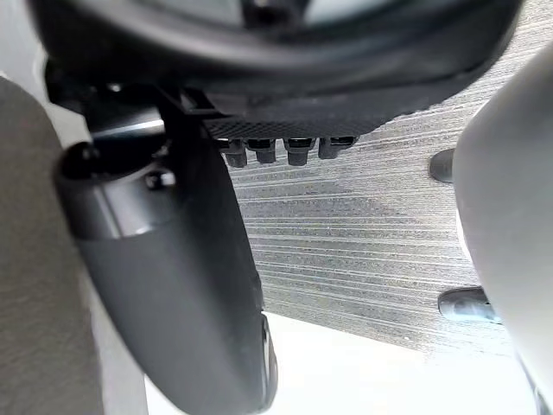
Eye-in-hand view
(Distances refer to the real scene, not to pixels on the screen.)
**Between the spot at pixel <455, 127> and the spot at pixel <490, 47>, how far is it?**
58.9 centimeters.

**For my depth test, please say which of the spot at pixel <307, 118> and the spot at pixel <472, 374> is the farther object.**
The spot at pixel <472, 374>.

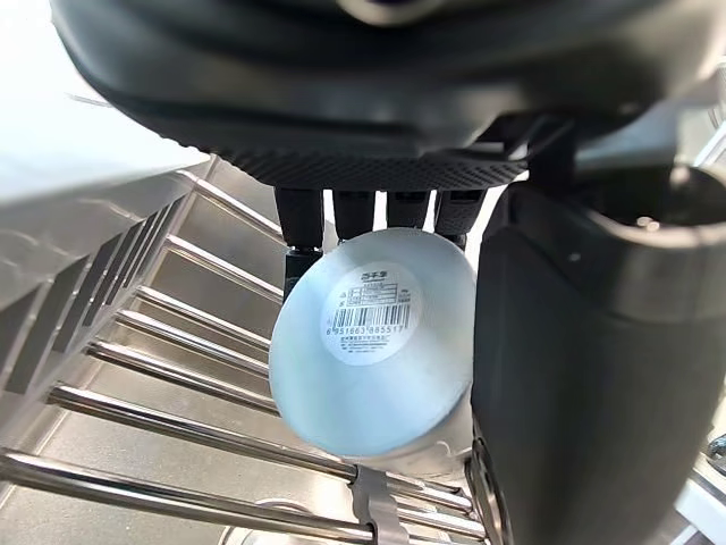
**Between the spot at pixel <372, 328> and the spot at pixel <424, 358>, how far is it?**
1.7 centimeters.

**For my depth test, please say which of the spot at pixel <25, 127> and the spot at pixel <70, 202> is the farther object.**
The spot at pixel <25, 127>.

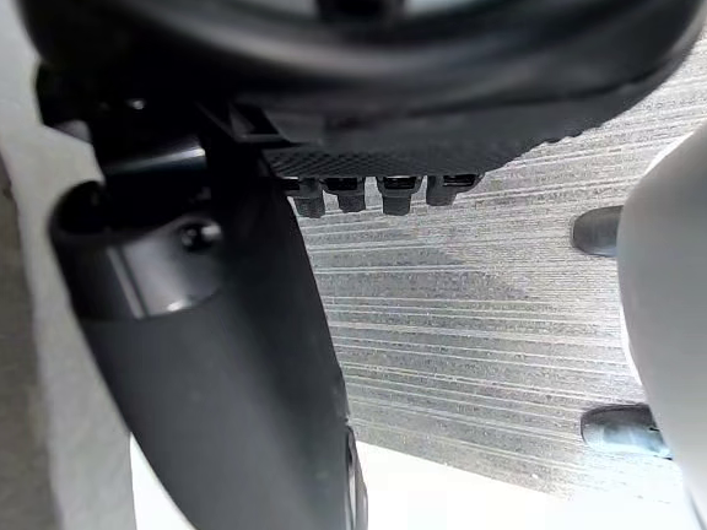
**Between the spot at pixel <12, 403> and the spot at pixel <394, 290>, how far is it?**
60.3 centimeters.

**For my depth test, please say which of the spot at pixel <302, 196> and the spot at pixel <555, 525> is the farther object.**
The spot at pixel <555, 525>.

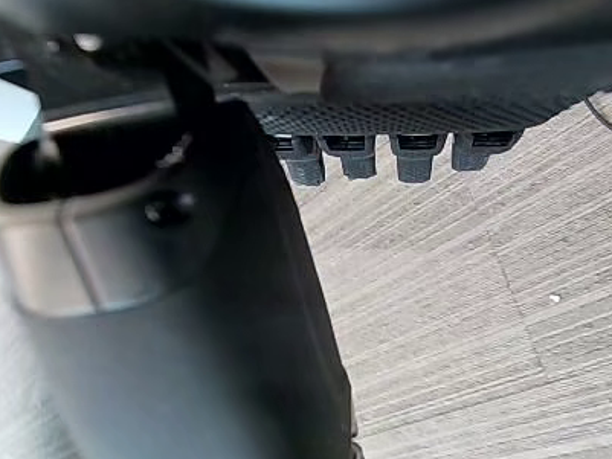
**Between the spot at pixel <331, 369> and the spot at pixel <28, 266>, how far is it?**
3.8 centimeters.

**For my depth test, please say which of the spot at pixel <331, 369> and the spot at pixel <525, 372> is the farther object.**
The spot at pixel <525, 372>.

